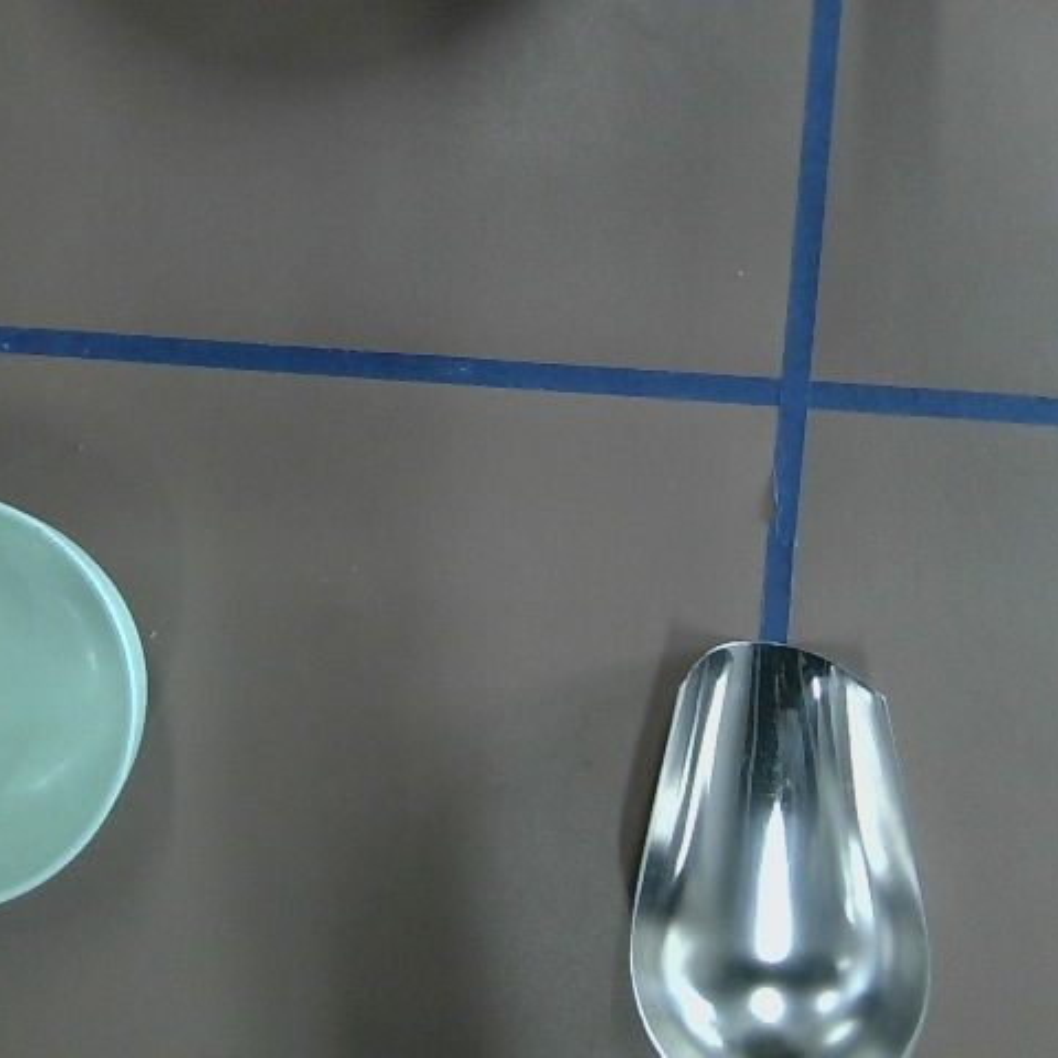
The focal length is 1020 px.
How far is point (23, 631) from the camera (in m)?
0.369
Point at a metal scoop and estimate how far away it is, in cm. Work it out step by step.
Pixel: (781, 946)
Endpoints: (646, 849), (911, 849)
Size in pixels = 911 - 646 = 265 px
Real size: about 8.9 cm
Depth = focal length * real size / size in pixels = 1020 * 8.9 / 265 = 34.3 cm
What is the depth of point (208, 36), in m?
0.369
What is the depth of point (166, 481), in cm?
37.4
